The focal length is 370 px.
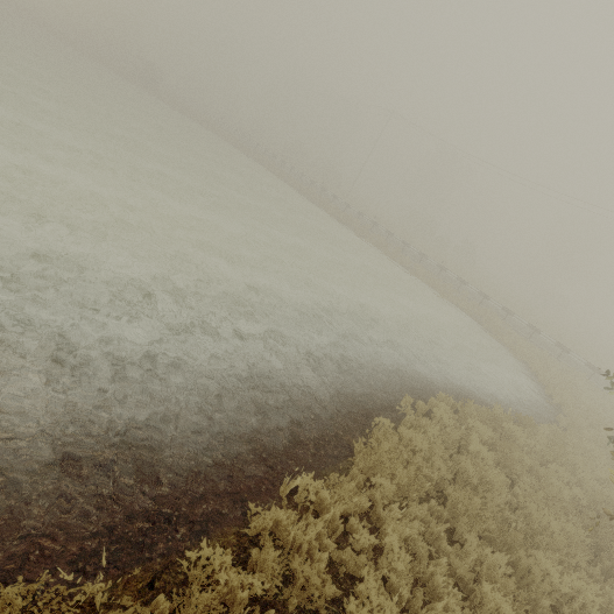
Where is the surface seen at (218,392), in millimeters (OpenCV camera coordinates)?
(-1543, 1506, 6662)

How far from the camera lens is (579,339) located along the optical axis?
113 ft

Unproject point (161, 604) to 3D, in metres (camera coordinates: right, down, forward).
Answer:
(-1.33, 2.73, 3.45)

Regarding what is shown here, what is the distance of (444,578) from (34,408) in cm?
581

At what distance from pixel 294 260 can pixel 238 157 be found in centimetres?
2601

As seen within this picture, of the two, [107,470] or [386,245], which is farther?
[386,245]

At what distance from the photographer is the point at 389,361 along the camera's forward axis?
11177 millimetres

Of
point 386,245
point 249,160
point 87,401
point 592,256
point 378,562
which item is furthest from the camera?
point 592,256

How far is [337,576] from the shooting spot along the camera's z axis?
14.9 feet

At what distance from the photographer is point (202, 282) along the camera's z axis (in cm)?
1048

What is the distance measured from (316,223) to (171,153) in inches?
415

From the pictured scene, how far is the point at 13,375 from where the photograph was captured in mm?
5244

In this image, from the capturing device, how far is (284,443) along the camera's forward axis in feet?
20.3

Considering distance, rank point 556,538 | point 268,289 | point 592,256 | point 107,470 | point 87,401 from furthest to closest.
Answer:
point 592,256 → point 268,289 → point 556,538 → point 87,401 → point 107,470

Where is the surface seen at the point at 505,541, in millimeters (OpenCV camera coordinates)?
(3286, 3875, 5852)

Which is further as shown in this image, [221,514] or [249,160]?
[249,160]

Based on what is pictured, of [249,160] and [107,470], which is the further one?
[249,160]

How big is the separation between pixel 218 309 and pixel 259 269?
425 cm

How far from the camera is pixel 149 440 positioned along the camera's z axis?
5.18 m
